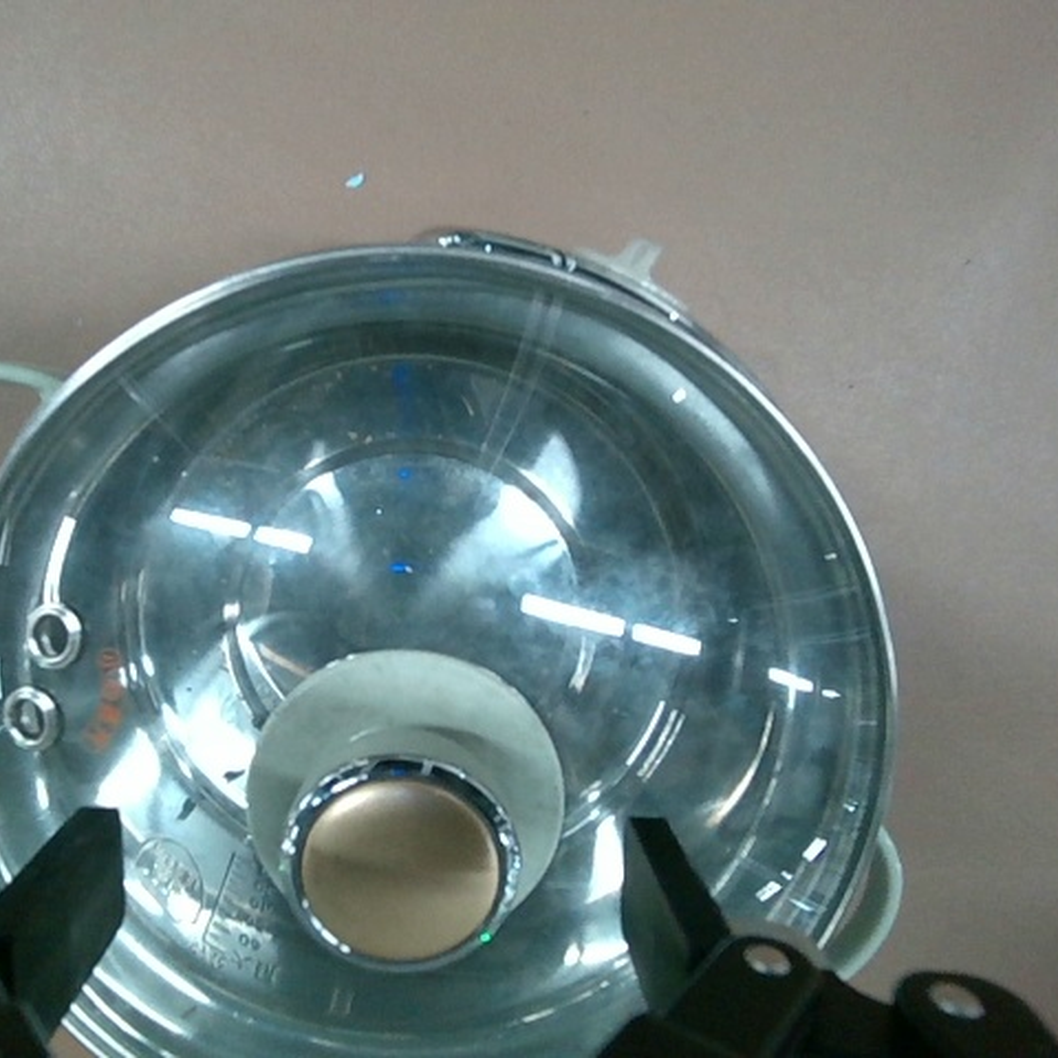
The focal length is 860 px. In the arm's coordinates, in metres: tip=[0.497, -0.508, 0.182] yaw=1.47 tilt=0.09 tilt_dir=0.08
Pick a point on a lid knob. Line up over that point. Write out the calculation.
Lid knob: at (397, 856)
Spot straight below the gripper: (374, 861)
Gap right in the picture ≈ 0.004 m
Gap up in the picture ≈ 0.006 m
Picture right, in the arm's axes = (cos(yaw), sin(yaw)) = (cos(1.47), sin(1.47)) = (0.101, 0.995)
Picture up, in the arm's axes = (-sin(yaw), cos(yaw)) = (-0.995, 0.101)
Move = gap right · picture right + gap up · picture up = 0.004 · (0.101, 0.995) + 0.006 · (-0.995, 0.101) = (-0.006, 0.005) m
Target = tip + move = (0.497, -0.508) + (-0.006, 0.005) = (0.491, -0.503) m
Distance to move = √((-0.006)² + 0.005²) = 0.008 m
Lined up already (within 0.02 m)? 0.008 < 0.02, so yes
